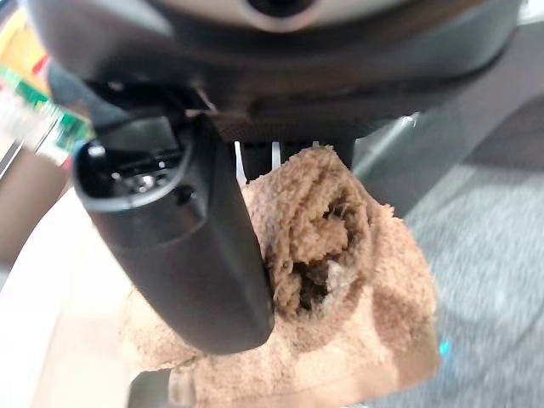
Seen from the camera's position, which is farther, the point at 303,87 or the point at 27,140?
the point at 27,140

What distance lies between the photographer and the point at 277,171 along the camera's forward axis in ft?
0.269

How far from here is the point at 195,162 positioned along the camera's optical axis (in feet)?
0.193

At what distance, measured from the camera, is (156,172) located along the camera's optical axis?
2.37 inches

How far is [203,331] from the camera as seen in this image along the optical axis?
74 millimetres

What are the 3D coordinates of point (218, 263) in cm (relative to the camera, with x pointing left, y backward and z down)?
(1.4, -6.9, 1.4)

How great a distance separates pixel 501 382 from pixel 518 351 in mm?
17

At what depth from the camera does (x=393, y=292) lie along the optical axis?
3.49 inches

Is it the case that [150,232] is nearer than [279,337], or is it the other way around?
[150,232]

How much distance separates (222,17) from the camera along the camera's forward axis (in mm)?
42

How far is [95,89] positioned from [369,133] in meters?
0.070

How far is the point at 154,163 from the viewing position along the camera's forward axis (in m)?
0.061

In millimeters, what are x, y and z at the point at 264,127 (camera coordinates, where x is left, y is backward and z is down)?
(2, -77, -25)

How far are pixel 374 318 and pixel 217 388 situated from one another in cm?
7.0

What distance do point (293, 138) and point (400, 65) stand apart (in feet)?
0.114

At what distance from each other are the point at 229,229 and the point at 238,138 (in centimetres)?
3.0

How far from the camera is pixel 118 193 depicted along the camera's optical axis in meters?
0.059

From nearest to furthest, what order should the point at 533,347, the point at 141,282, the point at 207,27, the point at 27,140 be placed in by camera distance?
the point at 207,27 → the point at 141,282 → the point at 533,347 → the point at 27,140

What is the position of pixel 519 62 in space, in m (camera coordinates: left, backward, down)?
(-0.155, -0.159, -0.093)

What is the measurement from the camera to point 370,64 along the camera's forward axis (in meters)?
0.051

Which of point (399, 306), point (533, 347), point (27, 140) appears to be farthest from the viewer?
point (27, 140)
